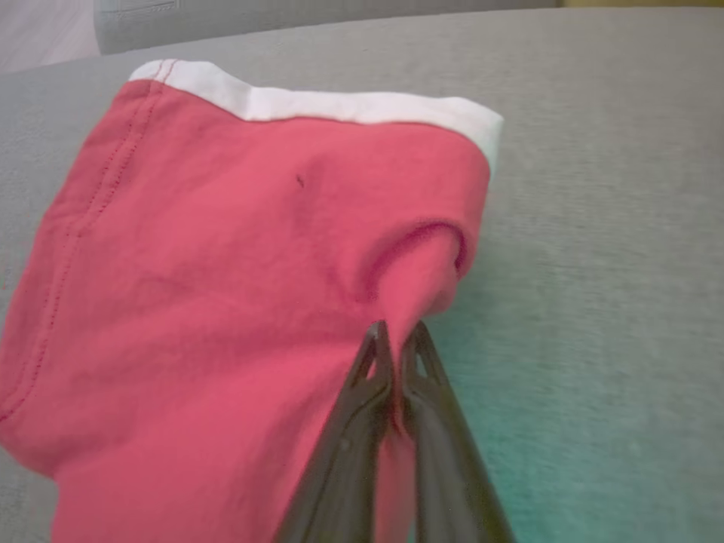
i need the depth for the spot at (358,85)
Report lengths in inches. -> 9.0 in.
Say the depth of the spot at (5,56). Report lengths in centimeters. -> 127.7 cm.
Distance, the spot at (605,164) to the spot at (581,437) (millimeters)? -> 124 mm.
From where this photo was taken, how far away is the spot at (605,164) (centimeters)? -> 16.8 cm.
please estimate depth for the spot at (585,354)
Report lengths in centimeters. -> 13.0 cm.
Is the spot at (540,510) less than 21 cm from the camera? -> Yes.
